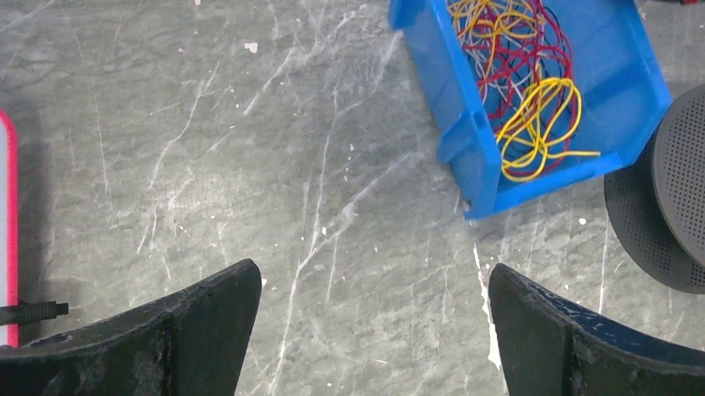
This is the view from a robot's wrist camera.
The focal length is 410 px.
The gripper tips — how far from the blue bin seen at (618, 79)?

Looks like 293 mm.

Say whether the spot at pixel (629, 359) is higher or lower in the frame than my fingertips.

In the frame, the spot at pixel (629, 359) appears lower than the fingertips.

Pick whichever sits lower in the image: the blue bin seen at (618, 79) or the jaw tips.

In the image, the jaw tips appear lower than the blue bin seen at (618, 79).

